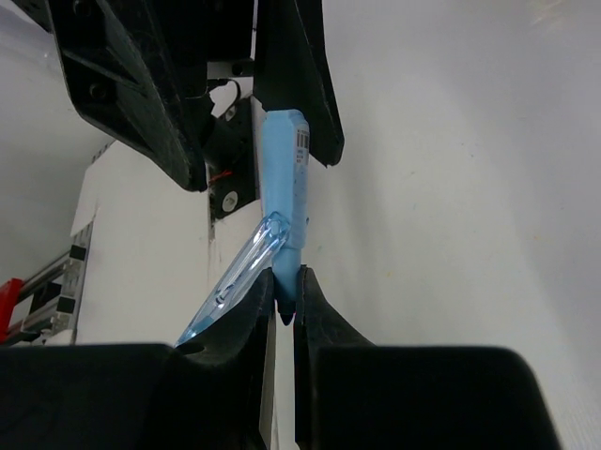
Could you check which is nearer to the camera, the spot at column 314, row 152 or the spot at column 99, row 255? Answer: Looking at the spot at column 314, row 152 and the spot at column 99, row 255, what sits nearer the lens is the spot at column 314, row 152.
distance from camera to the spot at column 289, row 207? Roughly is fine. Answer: The spot at column 289, row 207 sits 129 mm from the camera.
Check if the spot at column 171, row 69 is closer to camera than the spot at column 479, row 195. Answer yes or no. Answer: Yes
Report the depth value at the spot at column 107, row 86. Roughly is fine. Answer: Measured from the camera, the spot at column 107, row 86 is 147 mm away.
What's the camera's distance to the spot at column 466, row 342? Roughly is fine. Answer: The z-distance from the camera to the spot at column 466, row 342 is 268 mm.
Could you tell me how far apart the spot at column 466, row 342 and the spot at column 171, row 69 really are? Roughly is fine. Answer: The spot at column 171, row 69 lies at a distance from the spot at column 466, row 342 of about 258 mm.
